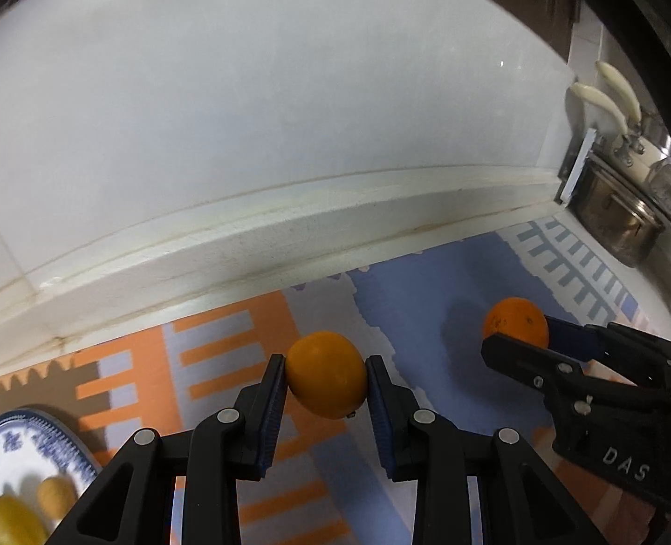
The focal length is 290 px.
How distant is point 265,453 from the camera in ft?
0.21

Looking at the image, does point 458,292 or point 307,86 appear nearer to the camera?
point 307,86

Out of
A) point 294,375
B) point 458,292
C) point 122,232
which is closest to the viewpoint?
point 294,375

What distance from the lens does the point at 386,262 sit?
0.23 metres

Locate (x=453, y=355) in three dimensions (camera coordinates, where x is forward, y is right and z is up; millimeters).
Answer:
(175, 80, -54)

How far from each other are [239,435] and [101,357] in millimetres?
153

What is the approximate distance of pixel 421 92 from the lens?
0.19 meters

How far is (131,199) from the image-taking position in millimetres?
142

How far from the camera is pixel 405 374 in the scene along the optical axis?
0.537 ft

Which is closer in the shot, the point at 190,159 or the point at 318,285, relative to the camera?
the point at 190,159

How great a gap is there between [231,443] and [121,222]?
15.9 cm

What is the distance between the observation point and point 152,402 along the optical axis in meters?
0.13

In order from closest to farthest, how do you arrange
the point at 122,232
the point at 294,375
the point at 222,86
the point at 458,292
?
the point at 294,375 → the point at 222,86 → the point at 122,232 → the point at 458,292

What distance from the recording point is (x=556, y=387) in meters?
0.08

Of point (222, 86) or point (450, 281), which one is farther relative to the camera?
point (450, 281)

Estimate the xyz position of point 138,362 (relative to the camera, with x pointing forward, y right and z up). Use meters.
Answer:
(0.146, -0.126, -0.056)

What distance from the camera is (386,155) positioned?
21.7 cm

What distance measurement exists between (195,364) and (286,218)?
115 mm

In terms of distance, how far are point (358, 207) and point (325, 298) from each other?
0.08 meters

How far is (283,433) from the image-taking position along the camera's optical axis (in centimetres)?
13.2

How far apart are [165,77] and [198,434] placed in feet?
0.54

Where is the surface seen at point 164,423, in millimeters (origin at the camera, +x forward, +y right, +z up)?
(124, -96, -84)

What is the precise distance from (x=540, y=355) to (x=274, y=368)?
11.4 cm
